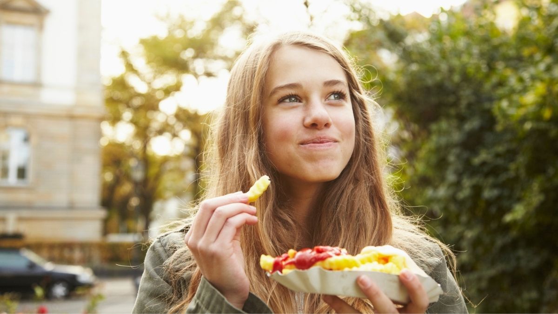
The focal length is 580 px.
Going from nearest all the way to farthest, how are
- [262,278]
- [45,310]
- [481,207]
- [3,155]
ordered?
[262,278]
[45,310]
[481,207]
[3,155]

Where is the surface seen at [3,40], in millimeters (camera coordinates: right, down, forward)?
(-11613, -4911, 24297)

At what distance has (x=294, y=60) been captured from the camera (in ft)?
7.20

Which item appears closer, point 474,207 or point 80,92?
point 474,207

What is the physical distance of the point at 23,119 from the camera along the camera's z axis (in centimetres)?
2461

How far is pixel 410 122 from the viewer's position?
8.68 meters

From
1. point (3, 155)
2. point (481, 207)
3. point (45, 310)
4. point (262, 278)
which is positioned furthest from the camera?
point (3, 155)

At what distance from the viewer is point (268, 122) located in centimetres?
221

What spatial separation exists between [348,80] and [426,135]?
6.41 meters

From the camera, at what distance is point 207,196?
250 centimetres

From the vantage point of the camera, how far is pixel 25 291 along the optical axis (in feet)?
51.1

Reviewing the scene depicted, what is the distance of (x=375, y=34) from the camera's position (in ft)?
27.6

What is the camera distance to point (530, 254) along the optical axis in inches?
258

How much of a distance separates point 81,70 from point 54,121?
8.33ft

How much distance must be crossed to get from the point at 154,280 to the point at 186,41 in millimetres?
22272

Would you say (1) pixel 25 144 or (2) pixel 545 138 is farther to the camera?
(1) pixel 25 144

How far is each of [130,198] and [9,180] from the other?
57.5 feet

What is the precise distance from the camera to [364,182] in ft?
7.89

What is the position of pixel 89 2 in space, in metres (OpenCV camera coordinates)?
(-8.17, -6.68, 24.91)

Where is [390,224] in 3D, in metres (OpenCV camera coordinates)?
(0.45, 0.27, 2.35)

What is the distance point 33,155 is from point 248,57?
24.7 meters

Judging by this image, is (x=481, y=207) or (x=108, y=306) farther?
(x=108, y=306)

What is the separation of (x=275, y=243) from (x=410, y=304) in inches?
30.1
